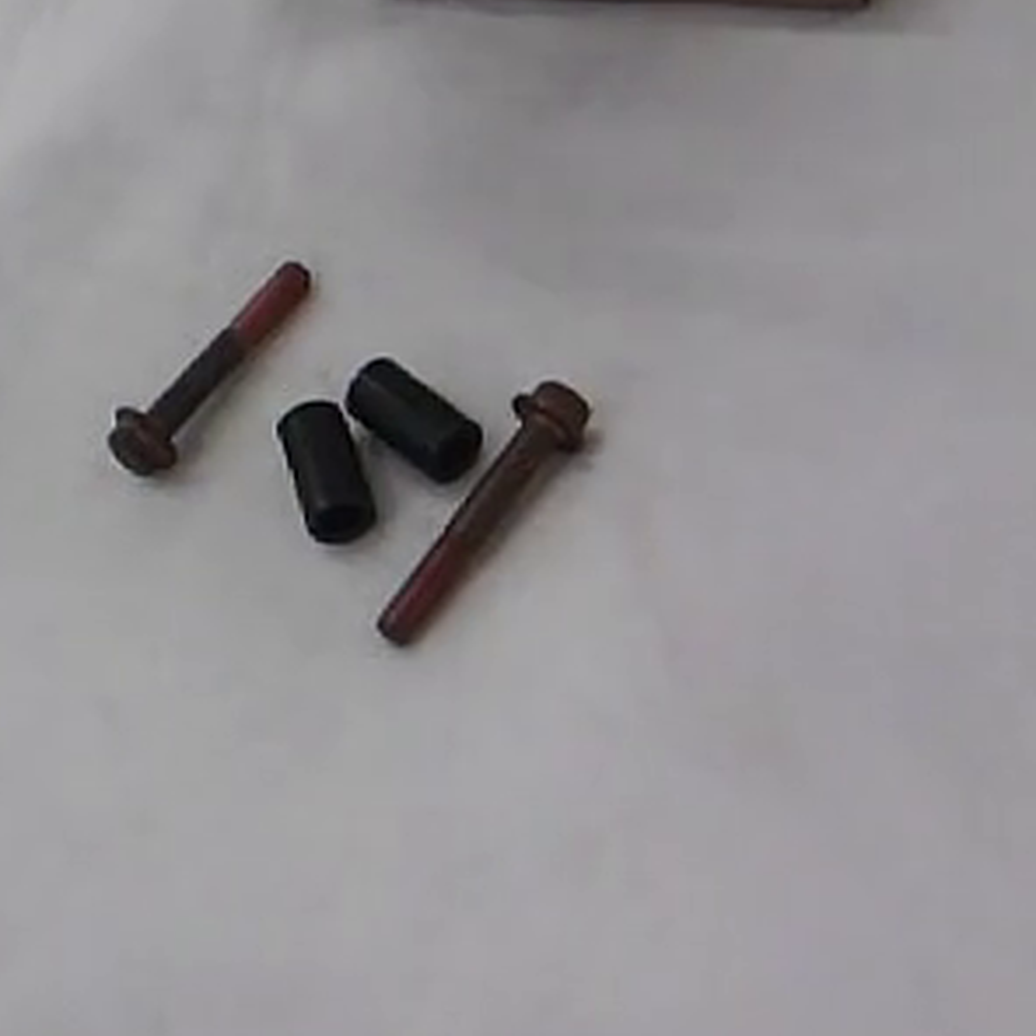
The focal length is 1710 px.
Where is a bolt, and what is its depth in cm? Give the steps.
Position in the image: (141, 435)
Opposite edges: (123, 461), (311, 273)
Size in the image = √((311 − 123)² + (461 − 273)²) = 266 px
True size ≈ 7.6 cm
Depth = focal length × true size / size in the image = 1710 × 7.6 / 266 = 48.9 cm
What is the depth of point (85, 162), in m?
0.532
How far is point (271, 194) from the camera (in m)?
0.501
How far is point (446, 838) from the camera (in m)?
0.389
